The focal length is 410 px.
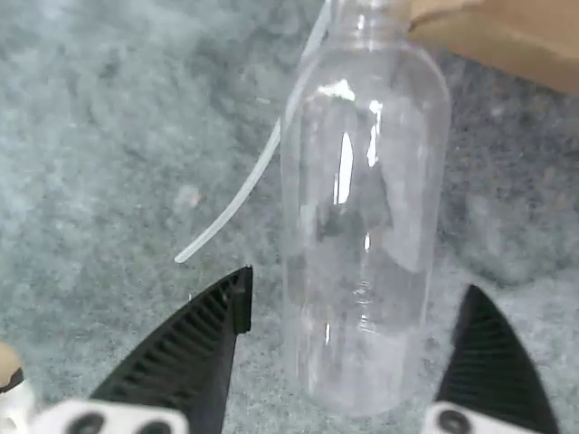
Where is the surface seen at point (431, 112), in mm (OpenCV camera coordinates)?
(41, -32, 125)

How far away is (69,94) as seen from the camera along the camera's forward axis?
13.0 cm

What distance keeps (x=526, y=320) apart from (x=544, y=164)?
5.7cm

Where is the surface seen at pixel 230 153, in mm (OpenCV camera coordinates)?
(-22, -21, 132)

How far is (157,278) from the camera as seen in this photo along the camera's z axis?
0.484 feet

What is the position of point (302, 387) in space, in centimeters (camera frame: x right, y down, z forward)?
(0.2, 6.6, 15.9)

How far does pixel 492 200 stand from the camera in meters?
0.133

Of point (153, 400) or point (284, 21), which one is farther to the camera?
point (284, 21)

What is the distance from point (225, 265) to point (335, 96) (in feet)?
0.224

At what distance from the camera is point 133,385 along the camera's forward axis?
86 millimetres

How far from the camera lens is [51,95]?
130mm

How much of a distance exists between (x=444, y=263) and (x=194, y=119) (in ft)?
0.316

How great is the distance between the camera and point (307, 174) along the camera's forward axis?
5.09 inches

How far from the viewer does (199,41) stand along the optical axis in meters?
0.123

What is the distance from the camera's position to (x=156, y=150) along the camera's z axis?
5.25 inches

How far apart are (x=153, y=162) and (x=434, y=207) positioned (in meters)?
0.094

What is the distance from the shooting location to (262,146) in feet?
0.428

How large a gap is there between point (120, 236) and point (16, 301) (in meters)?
0.052

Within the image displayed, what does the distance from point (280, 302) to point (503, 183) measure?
85 mm

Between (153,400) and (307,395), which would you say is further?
(307,395)

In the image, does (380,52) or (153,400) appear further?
(380,52)
